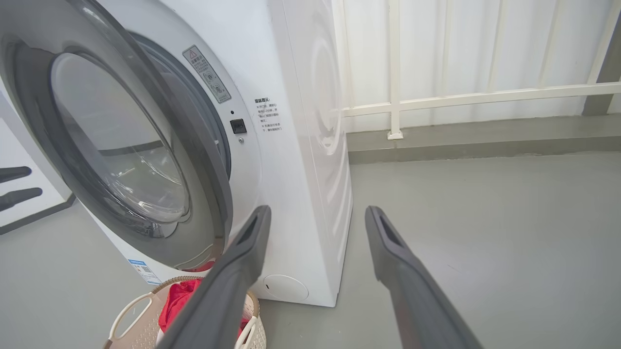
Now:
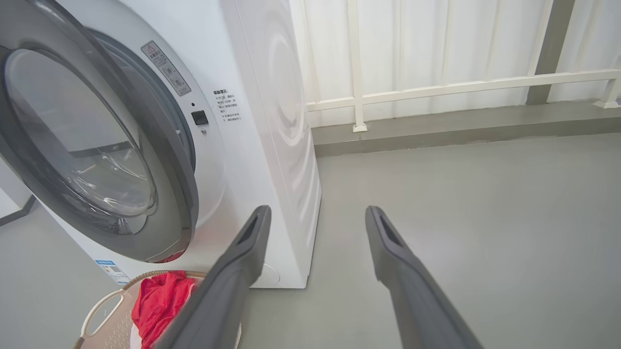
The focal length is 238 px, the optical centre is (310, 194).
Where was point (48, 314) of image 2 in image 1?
[81, 308]
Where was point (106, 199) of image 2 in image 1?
[141, 204]
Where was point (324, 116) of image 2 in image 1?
[357, 122]
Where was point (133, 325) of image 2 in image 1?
[159, 330]
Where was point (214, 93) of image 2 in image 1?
[255, 101]
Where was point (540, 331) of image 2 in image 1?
out of view
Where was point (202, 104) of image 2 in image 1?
[241, 113]
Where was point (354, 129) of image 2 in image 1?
[389, 136]
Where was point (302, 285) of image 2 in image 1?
[332, 303]
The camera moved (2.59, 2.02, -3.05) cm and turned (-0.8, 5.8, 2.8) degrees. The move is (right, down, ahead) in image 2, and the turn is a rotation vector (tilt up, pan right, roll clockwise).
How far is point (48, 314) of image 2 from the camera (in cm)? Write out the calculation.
In image 1: (81, 308)
Lens distortion: too large to triangulate
Depth by eye ≈ 70.8 cm
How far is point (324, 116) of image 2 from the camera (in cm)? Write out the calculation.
In image 1: (357, 122)
Lens distortion: small
Without the rotation = (357, 122) rotated by (0.8, -5.8, -2.8) degrees = (329, 118)
Parallax in x = 329 − 324 = 5 px, too small to triangulate
Depth by eye ≈ 138.2 cm
